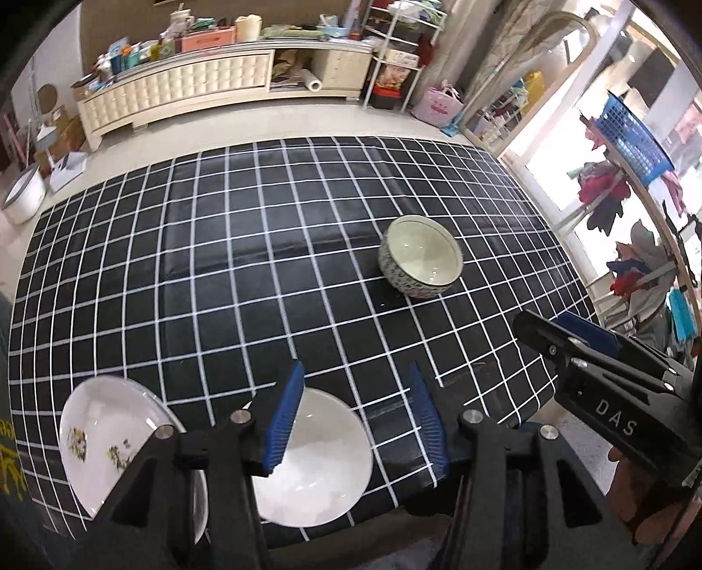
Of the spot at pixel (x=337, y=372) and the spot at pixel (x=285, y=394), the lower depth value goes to the spot at pixel (x=285, y=394).
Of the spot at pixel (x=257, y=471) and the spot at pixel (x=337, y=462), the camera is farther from the spot at pixel (x=337, y=462).
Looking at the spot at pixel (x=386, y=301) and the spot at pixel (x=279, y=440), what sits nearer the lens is the spot at pixel (x=279, y=440).
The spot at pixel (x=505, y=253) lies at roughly 429 millimeters from the camera.
